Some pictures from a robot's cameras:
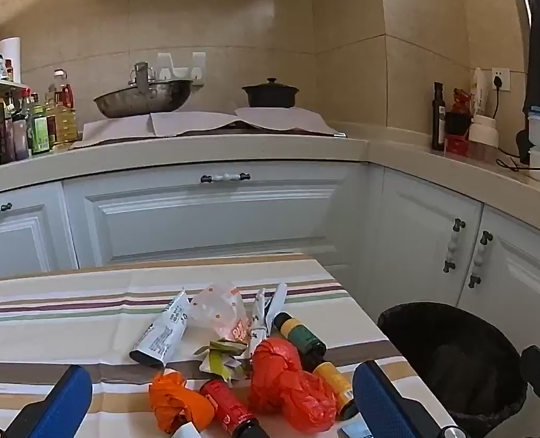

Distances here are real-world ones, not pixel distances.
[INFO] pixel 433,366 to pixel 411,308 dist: 13 centimeters
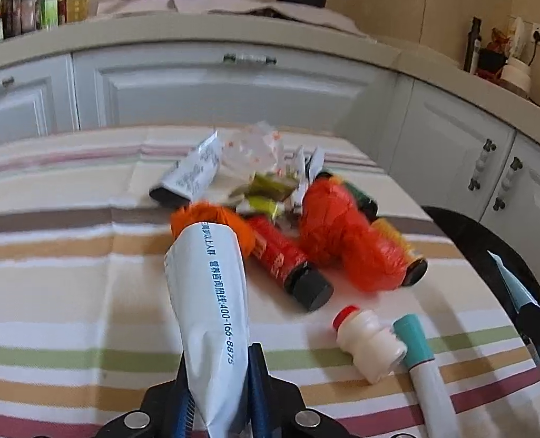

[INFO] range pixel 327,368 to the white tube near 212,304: 8 centimeters
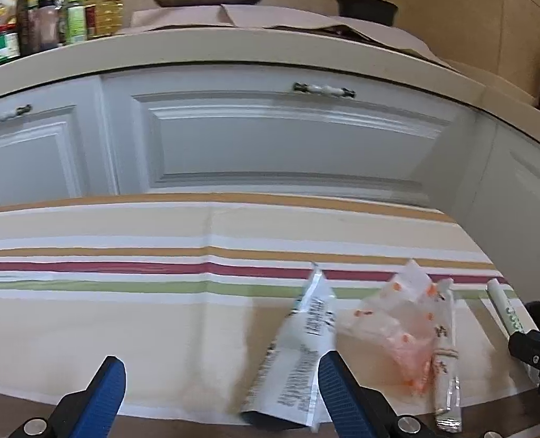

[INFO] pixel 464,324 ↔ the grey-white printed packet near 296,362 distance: 15 centimeters
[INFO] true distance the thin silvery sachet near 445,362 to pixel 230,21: 62 centimeters
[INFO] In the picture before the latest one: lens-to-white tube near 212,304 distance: 10 centimeters
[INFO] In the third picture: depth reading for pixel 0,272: 20 centimeters
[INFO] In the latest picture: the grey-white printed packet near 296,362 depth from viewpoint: 14 centimeters
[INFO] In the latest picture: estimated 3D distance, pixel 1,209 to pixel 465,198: 92 centimeters
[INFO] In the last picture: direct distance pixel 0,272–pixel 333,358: 27 centimeters
